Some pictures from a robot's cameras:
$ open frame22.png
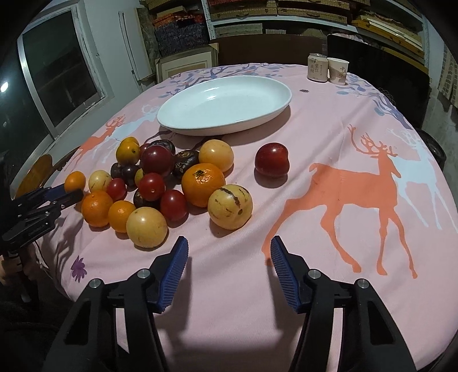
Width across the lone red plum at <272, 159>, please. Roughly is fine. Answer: About 36 mm, judging by the image.
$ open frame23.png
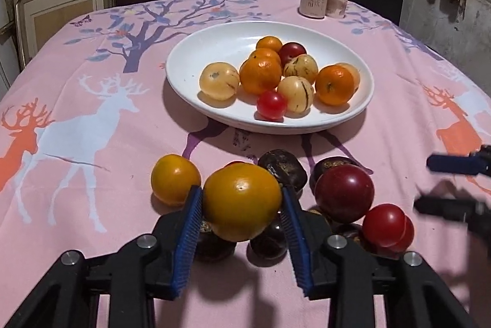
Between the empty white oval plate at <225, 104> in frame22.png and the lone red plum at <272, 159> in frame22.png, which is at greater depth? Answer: Farther: the empty white oval plate
